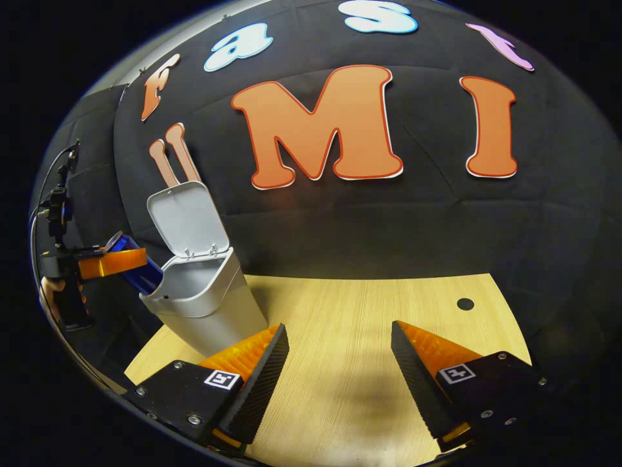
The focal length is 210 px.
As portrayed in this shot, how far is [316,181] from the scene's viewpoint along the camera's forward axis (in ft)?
1.517

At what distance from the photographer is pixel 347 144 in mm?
386

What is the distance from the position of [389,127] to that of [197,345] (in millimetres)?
674

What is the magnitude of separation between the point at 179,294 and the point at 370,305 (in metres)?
0.538

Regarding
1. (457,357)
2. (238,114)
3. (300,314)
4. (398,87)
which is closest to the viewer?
(457,357)

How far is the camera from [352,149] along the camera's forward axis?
0.390m

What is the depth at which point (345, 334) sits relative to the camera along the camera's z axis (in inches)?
19.36

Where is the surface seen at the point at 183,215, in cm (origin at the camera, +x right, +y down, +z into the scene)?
(-29.4, -4.9, 41.2)

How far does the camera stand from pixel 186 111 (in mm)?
420

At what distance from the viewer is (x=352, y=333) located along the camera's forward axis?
0.488 meters

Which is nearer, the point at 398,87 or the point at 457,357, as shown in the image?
the point at 457,357

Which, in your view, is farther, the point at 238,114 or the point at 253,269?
the point at 253,269

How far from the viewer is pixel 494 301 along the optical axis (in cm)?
41.5

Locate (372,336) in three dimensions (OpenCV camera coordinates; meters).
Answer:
(0.153, 0.302, 0.464)

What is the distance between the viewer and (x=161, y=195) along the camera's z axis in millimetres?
373

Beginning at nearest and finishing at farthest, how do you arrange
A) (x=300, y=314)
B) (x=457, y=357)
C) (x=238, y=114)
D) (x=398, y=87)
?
(x=457, y=357), (x=398, y=87), (x=238, y=114), (x=300, y=314)

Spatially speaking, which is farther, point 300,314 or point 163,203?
point 300,314

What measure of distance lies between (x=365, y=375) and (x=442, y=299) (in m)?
0.343

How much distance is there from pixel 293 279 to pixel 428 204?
0.541 metres

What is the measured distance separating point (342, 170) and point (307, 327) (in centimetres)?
47.7

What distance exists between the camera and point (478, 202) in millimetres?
382

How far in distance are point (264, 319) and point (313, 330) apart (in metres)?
0.147

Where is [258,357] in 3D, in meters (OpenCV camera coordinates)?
(-0.032, 0.079, 0.097)
